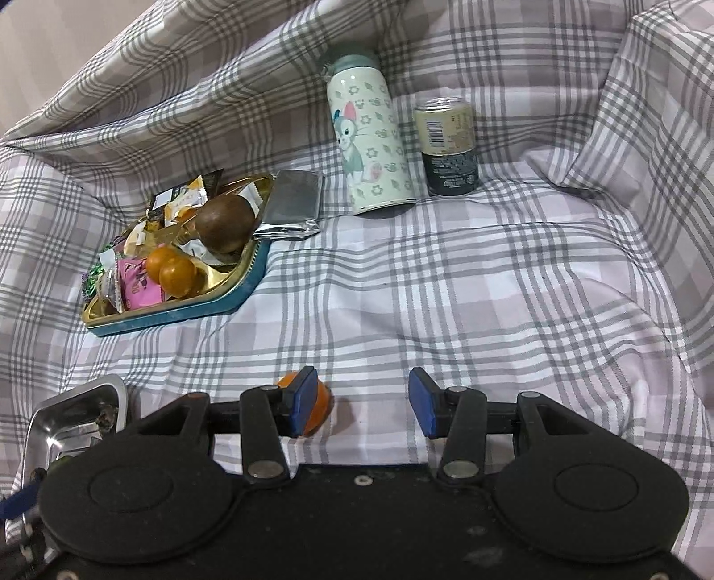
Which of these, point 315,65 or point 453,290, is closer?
point 453,290

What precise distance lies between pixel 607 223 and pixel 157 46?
50.3 cm

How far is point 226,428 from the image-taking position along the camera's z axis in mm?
84

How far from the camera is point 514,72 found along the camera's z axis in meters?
0.238

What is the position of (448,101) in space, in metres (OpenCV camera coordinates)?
(0.079, -0.182, 0.273)

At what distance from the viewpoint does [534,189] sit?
0.282m

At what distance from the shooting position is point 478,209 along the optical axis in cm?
28.7

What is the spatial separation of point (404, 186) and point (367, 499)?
289 millimetres

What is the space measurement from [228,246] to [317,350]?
5.80 inches

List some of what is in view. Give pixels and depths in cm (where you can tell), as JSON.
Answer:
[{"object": "brown fruit", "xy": [226, 223], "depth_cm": 29.8}, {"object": "orange fruit", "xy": [319, 408]}, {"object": "blue tray", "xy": [179, 312], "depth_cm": 28.9}, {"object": "silver packet", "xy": [295, 203], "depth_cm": 34.1}, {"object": "patterned bottle", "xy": [371, 134], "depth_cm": 28.9}, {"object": "can", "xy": [449, 147], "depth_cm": 28.3}]

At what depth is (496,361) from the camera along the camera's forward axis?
20.2cm

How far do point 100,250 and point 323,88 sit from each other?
1.391 ft

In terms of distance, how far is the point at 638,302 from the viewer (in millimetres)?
182

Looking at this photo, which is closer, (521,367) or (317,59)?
(521,367)

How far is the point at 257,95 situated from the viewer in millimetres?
341

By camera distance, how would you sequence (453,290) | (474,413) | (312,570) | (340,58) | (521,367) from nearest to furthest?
(312,570) < (474,413) < (521,367) < (453,290) < (340,58)

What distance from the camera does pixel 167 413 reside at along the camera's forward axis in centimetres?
7.1

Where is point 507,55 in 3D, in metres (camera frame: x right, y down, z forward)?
(0.131, -0.219, 0.229)
